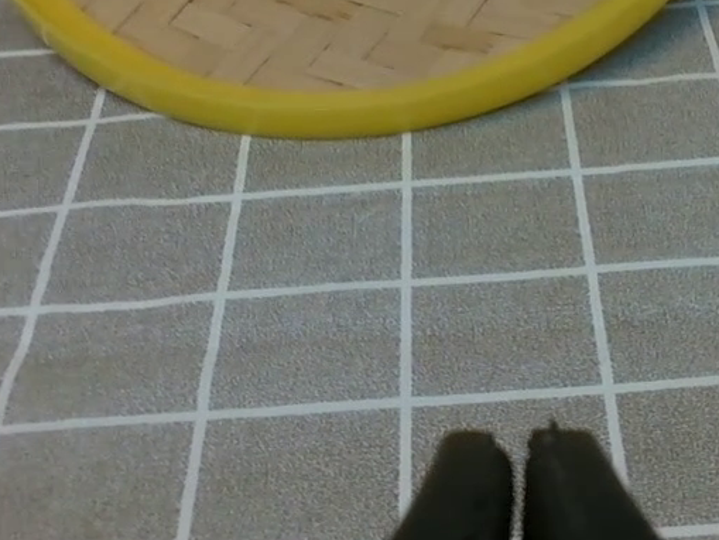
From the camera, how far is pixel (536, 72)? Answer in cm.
36.3 cm from the camera.
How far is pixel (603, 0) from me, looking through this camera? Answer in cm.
Roughly 36.9 cm.
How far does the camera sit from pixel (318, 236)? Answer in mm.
That's 341 mm.
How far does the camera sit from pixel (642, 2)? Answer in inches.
Approximately 14.5 in.
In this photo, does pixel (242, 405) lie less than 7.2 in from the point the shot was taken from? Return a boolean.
false
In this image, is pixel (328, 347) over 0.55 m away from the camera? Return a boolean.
false
